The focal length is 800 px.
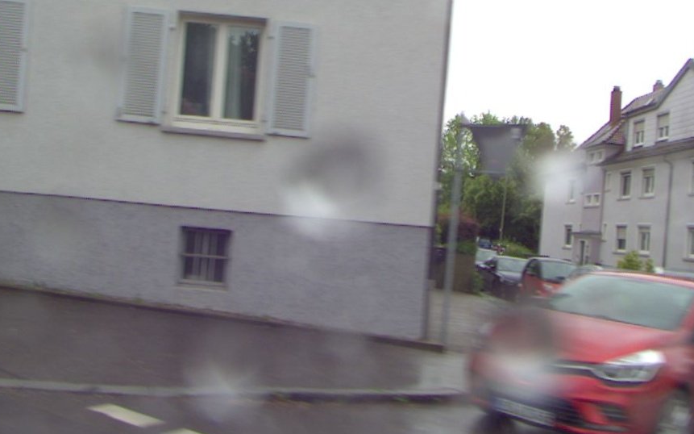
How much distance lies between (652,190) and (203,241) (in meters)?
33.2

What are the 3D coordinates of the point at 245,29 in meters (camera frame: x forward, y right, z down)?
(10.67, -1.38, -2.42)

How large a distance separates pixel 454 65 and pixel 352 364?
3934mm

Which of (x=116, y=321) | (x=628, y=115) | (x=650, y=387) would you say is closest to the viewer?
(x=650, y=387)

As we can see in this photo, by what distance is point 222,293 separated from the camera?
10284 millimetres

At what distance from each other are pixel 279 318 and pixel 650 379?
529 cm

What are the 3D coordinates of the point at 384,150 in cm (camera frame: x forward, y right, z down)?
(1042, 47, -83)

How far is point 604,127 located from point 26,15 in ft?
160

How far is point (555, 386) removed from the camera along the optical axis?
6059 millimetres

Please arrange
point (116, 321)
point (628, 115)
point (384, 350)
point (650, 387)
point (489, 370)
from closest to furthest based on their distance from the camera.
point (650, 387), point (489, 370), point (116, 321), point (384, 350), point (628, 115)

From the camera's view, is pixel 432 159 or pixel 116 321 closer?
pixel 116 321

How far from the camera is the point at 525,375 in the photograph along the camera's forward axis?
6.22 metres

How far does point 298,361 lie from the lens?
10.2 meters

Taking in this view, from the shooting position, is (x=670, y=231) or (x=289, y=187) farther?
(x=670, y=231)

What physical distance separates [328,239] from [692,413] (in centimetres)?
509

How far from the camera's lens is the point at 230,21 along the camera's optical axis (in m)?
10.5

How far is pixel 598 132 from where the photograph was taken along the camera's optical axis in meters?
53.9

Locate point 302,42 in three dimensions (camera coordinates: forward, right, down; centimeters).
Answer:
(1032, -58, -217)

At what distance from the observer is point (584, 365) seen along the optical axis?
6000mm

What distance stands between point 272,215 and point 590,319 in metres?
4.76

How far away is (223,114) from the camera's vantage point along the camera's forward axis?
34.5ft

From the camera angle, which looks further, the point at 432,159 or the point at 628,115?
the point at 628,115

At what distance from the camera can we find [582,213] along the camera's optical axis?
47.7m
